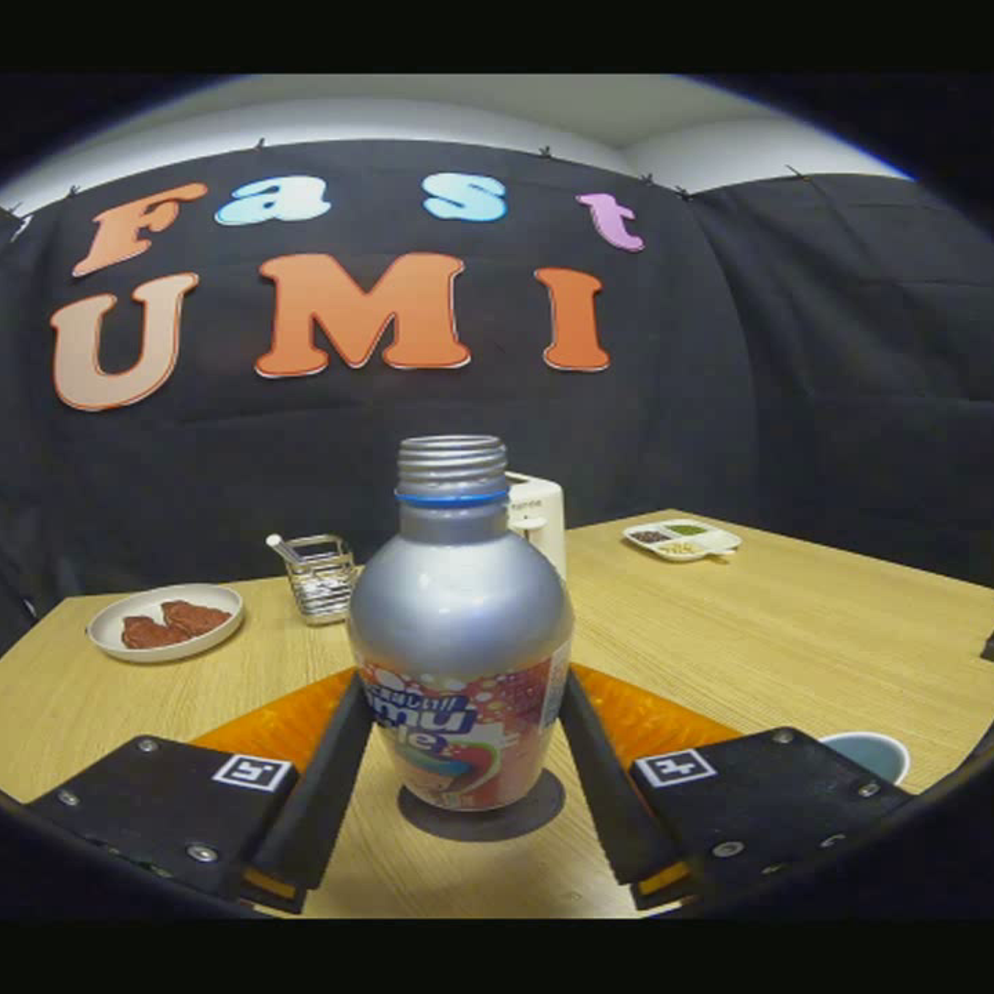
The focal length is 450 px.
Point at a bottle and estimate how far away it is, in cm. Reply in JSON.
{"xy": [460, 619], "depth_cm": 10.0}
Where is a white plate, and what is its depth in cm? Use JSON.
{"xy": [688, 547], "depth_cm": 55.2}
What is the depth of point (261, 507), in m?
0.61
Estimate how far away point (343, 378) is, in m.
0.58
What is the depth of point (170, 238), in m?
0.44
